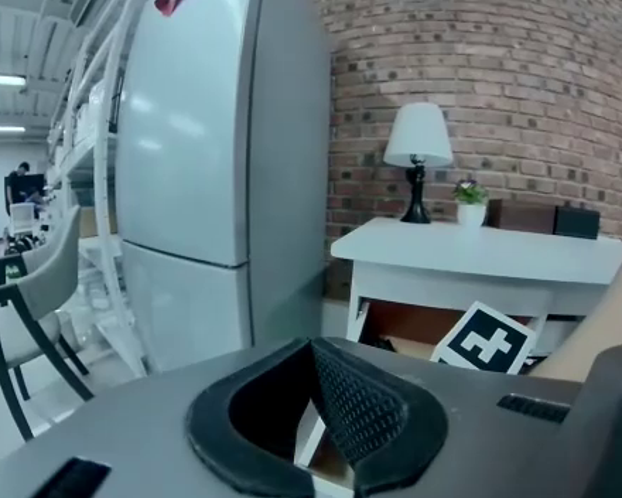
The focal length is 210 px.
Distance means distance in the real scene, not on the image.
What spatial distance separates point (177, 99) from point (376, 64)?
2.511 feet

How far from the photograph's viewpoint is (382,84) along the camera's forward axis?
67.7 cm

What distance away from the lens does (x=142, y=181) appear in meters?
0.419

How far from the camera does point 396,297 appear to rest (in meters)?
0.330

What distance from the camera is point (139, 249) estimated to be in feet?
1.544

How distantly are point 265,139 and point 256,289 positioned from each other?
0.310 meters

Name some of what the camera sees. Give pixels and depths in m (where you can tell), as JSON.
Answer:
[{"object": "lamp", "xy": [417, 156], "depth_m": 0.533}, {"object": "white desk", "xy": [482, 252]}, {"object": "grey fridge", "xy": [214, 142], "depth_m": 0.320}, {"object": "small plant", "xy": [471, 201], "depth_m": 0.532}]

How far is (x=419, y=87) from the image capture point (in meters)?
0.629

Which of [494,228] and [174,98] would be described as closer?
[174,98]

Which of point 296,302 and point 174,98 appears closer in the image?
point 174,98

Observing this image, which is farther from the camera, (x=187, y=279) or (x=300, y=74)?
(x=300, y=74)

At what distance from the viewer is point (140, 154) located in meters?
0.405

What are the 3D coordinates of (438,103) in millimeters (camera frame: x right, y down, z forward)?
(477, -524, 620)

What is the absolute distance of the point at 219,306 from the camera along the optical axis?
1.302ft

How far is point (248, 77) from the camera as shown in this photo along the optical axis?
30.3 centimetres

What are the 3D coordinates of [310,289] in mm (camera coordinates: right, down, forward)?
(-2, 144, 752)

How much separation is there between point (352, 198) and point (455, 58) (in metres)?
0.702

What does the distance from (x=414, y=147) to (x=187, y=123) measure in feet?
1.816
